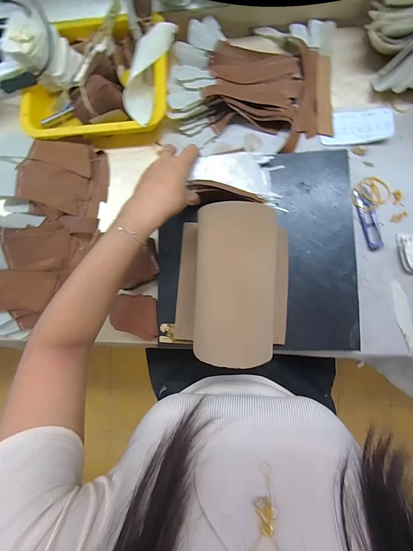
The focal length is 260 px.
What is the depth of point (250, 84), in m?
0.413
